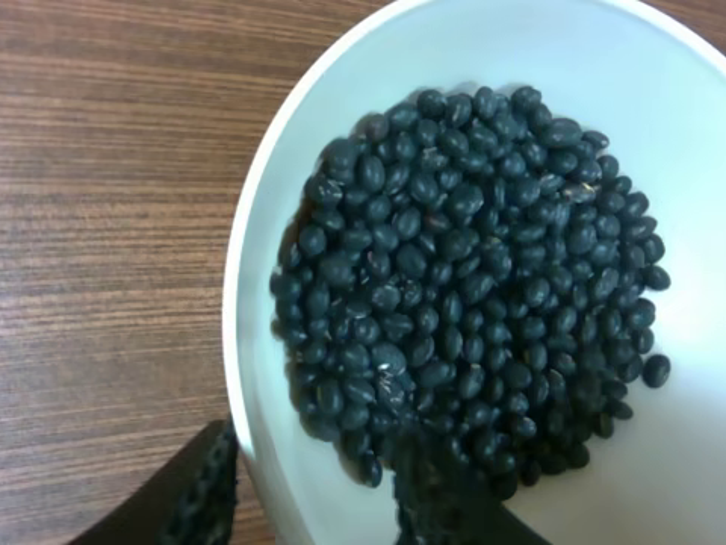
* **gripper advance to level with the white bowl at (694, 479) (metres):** 0.027
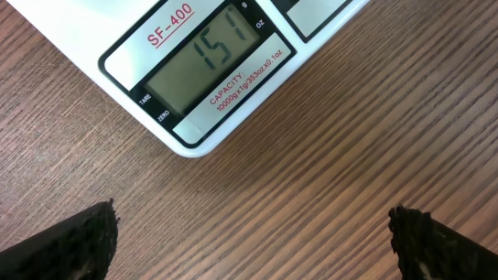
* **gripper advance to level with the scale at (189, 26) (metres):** 0.058
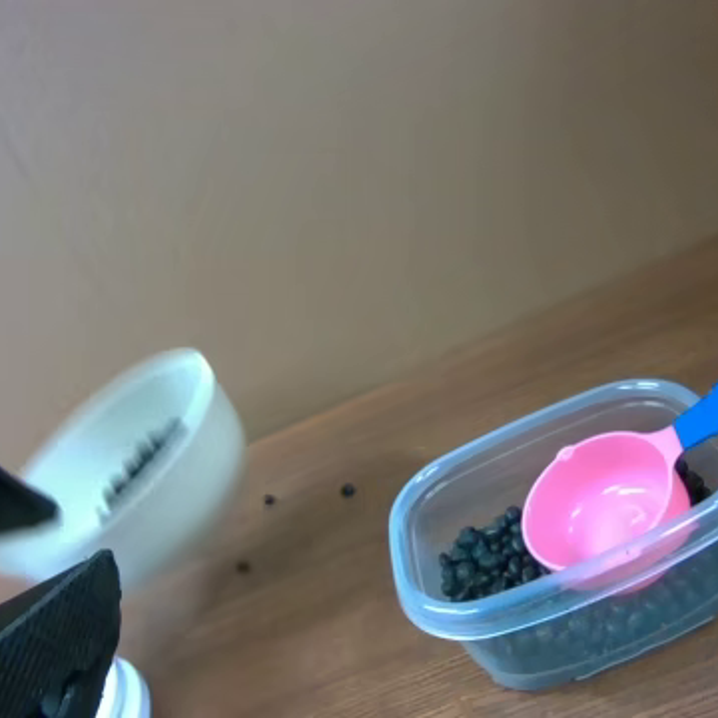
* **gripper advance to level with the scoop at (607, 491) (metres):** 0.177
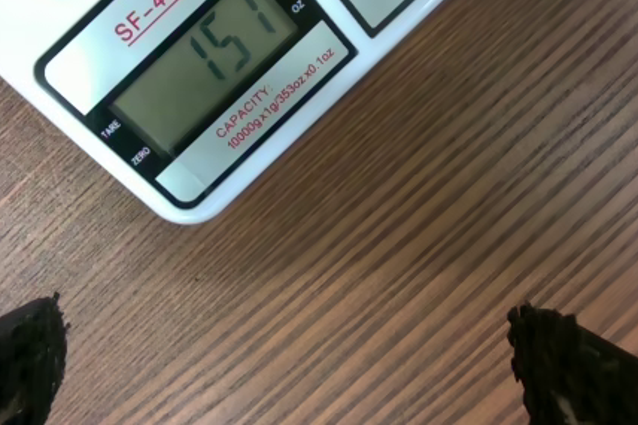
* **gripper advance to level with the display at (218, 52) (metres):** 0.058
